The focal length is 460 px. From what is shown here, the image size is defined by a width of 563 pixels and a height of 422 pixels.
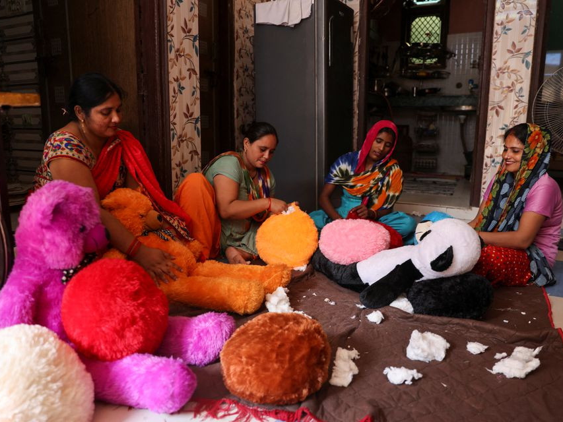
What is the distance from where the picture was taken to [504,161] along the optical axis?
2290 millimetres

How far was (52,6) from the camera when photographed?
3.35 meters

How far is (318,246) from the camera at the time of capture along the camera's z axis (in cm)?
228

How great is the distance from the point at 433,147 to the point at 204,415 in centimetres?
566

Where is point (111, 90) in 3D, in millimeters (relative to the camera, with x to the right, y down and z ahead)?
(-692, -490, 1865)

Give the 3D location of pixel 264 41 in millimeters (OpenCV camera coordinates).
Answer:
(-133, -1371, 3704)

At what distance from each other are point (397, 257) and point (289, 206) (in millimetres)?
695

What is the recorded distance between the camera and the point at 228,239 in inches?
101

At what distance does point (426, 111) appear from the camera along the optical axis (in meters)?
6.15

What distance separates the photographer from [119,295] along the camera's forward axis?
1.26 meters

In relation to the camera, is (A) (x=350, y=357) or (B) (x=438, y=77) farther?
(B) (x=438, y=77)

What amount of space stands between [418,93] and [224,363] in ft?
17.9

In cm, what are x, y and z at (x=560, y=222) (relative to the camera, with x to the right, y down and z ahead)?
(139, 6, 227)

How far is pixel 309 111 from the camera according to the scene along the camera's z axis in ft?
11.5

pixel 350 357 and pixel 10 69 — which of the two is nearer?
pixel 350 357

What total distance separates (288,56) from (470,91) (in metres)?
3.29

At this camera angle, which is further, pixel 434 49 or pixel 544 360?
pixel 434 49

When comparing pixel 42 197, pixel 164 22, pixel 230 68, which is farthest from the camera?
pixel 230 68

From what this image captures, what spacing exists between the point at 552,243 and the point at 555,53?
4337 mm

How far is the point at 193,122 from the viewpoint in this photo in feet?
9.80

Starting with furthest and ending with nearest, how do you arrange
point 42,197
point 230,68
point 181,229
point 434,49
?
point 434,49 > point 230,68 > point 181,229 > point 42,197

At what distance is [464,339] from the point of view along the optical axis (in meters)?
1.61

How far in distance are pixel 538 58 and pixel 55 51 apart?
11.7 feet
